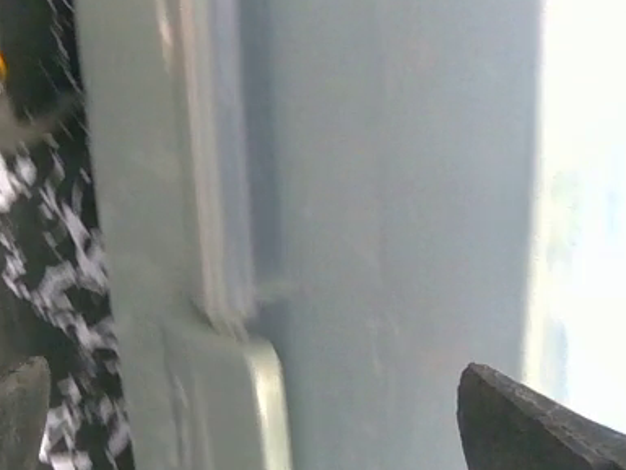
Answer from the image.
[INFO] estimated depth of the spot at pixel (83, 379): 12 in
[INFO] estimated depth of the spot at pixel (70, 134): 11 in
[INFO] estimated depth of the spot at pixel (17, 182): 11 in
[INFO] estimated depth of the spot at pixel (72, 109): 11 in
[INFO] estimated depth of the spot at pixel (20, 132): 10 in
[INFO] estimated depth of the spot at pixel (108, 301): 12 in
